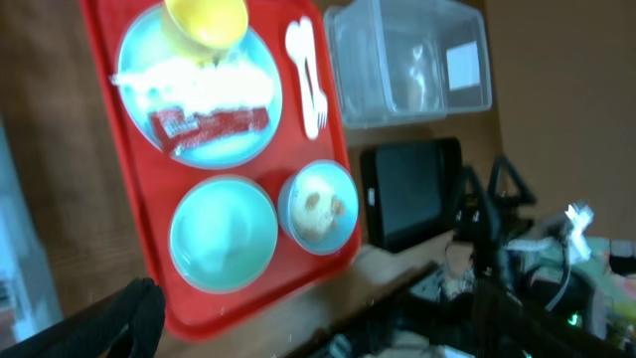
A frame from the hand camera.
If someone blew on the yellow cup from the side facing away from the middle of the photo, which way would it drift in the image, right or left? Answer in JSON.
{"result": "right"}
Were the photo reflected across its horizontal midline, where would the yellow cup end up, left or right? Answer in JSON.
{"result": "left"}
